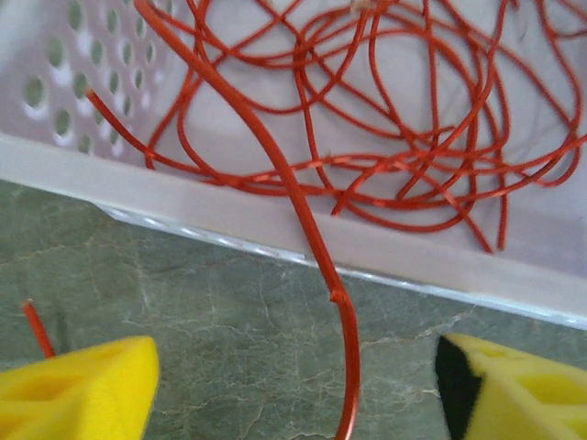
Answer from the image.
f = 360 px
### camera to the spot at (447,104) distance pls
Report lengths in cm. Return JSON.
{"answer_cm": 19.8}

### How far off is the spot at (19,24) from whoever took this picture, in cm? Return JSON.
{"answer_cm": 9.3}

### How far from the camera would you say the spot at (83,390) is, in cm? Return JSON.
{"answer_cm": 6.7}

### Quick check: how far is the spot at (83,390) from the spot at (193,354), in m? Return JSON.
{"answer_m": 0.085}

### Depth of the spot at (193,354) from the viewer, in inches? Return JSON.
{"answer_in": 5.9}

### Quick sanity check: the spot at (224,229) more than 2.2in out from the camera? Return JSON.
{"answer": true}

